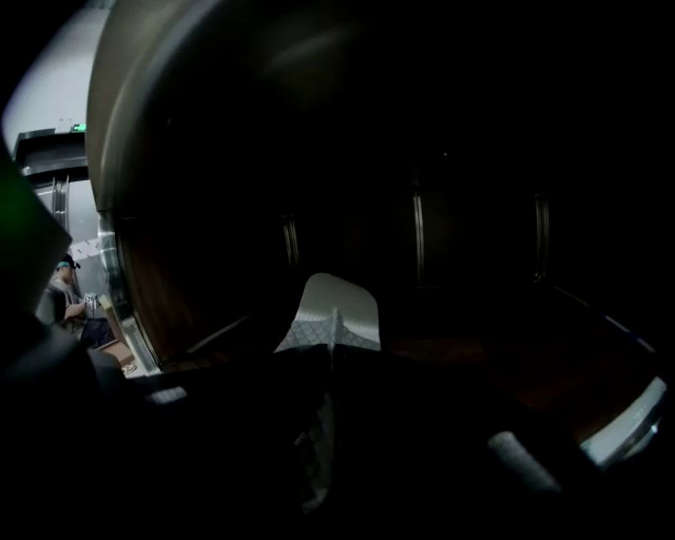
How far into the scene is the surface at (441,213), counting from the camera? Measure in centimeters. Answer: about 32.5 centimeters
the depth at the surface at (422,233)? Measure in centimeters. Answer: about 35.0 centimeters
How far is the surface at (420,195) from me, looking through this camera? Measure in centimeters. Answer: about 33.2 centimeters
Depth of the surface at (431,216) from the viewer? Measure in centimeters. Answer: about 33.4 centimeters
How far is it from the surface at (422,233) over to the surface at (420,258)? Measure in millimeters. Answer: about 62 millimeters
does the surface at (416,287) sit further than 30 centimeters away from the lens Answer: yes
